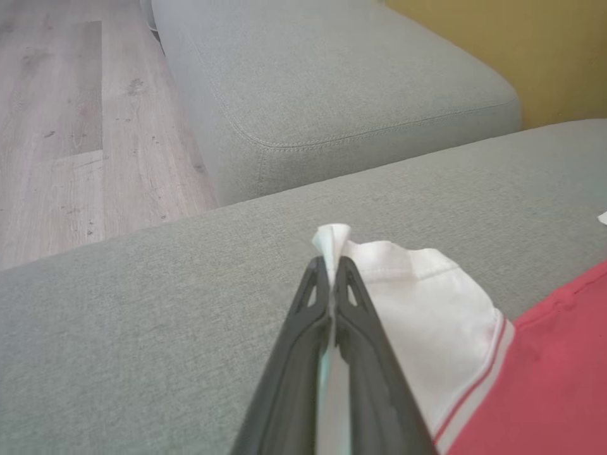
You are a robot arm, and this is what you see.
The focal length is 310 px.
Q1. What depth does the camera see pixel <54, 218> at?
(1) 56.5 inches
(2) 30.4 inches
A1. 2

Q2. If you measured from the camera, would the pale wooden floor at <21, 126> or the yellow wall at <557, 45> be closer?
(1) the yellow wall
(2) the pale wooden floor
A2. 1

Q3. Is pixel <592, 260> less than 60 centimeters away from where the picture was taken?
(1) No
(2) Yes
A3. 2

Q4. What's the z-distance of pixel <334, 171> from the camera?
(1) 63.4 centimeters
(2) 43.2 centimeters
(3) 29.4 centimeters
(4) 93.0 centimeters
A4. 2

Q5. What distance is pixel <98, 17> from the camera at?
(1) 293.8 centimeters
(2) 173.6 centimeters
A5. 2

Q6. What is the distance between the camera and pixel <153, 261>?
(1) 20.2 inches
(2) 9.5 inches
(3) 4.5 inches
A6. 2

